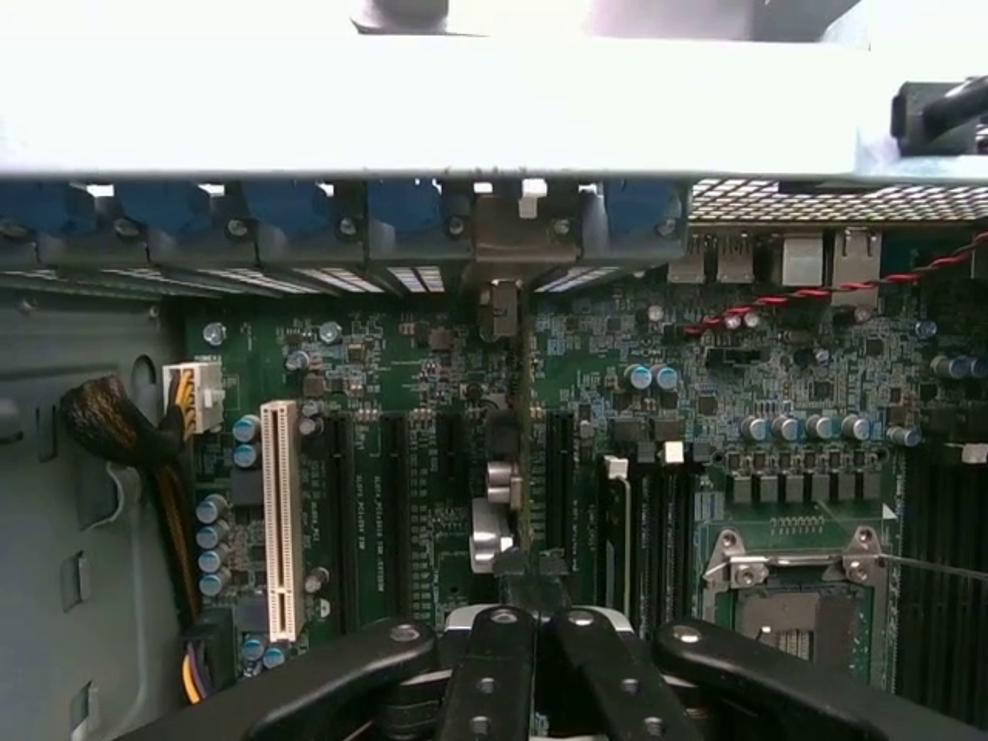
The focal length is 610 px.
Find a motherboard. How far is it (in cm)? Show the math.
Location: (712, 474)
Edge pixels: (195, 449), (905, 463)
Span in the image = √((905 - 195)² + (463 - 449)²) = 710 px
Physical span ≈ 27.4 cm
Depth = focal length × physical span / span in the image = 610 × 27.4 / 710 = 23.5 cm
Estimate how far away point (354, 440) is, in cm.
22.5
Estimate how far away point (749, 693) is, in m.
0.087
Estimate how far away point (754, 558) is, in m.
0.234
